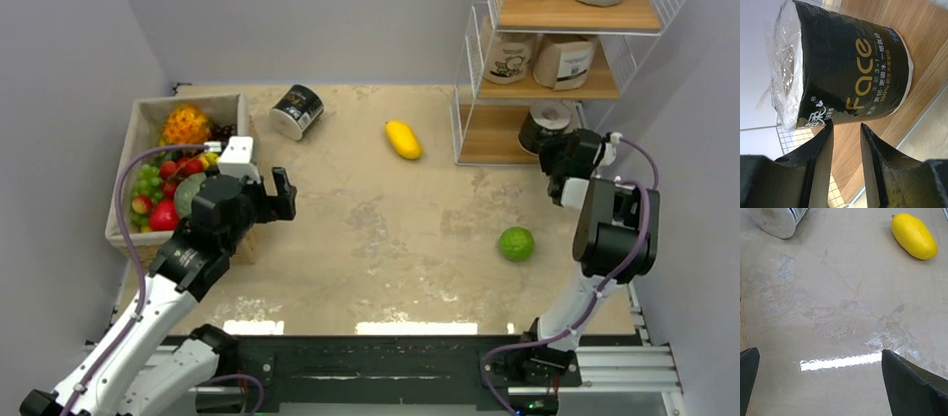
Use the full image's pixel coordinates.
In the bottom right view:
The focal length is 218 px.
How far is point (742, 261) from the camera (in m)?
0.409
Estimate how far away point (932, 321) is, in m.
0.434
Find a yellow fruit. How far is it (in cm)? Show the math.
Location: (914, 235)
Opposite edges: (897, 214), (929, 259)
Span in pixels = sqrt((929 - 897)^2 + (259 - 214)^2) = 55 px
Real span: about 11.6 cm
Depth = focal length * real span / span in pixels = 218 * 11.6 / 55 = 46.0 cm
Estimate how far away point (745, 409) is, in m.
0.125
